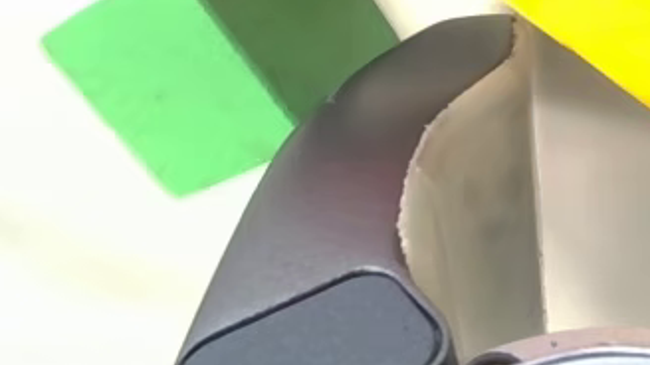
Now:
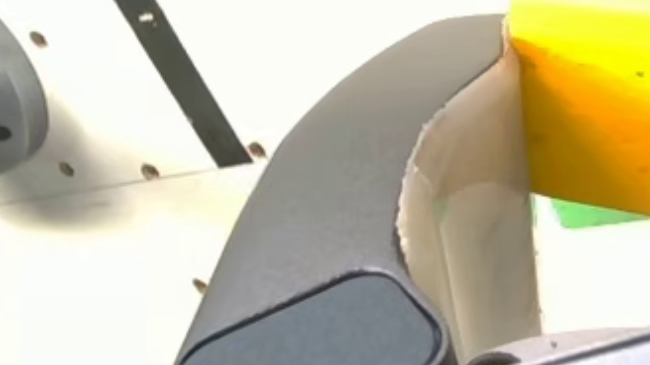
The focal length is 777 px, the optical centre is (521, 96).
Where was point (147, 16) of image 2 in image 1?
out of view
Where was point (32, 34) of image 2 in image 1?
out of view
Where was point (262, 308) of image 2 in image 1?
on the gripper
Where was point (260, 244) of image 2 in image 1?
on the gripper
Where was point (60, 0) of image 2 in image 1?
out of view
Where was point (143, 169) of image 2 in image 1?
out of view
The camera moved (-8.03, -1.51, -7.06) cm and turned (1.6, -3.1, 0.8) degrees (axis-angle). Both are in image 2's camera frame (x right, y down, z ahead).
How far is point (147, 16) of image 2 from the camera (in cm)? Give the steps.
Match in image 1: out of view, so can't triangulate
Estimated depth ~ 29.2 cm
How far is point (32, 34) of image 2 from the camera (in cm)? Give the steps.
Match in image 1: out of view, so can't triangulate
Estimated depth ~ 31.7 cm
